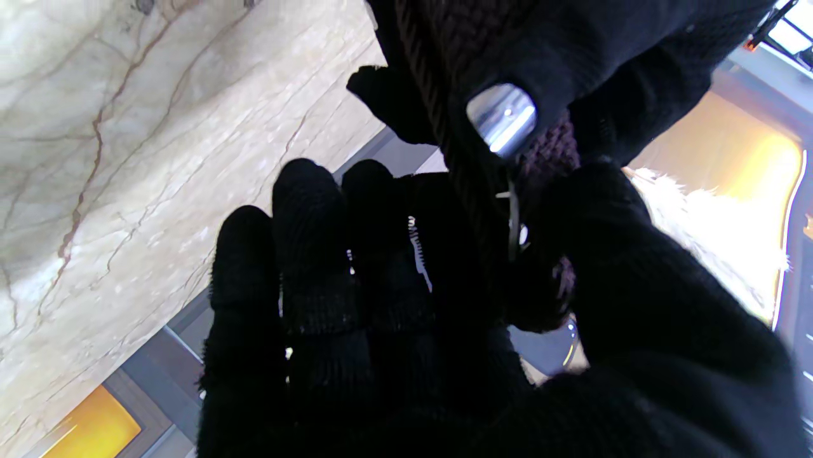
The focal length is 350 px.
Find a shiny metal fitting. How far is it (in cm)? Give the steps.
Pixel: (501, 117)
Opposite edges: (486, 89), (523, 144)
Size in the image = sqrt((523 - 486)**2 + (144 - 89)**2) = 66 px
Real size ~ 1.5 cm
Depth = focal length * real size / size in the image = 350 * 1.5 / 66 = 8.0 cm
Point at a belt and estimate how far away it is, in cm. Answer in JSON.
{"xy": [547, 153], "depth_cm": 8.9}
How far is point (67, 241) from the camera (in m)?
0.194
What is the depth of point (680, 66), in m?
0.105
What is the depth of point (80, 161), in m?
0.168
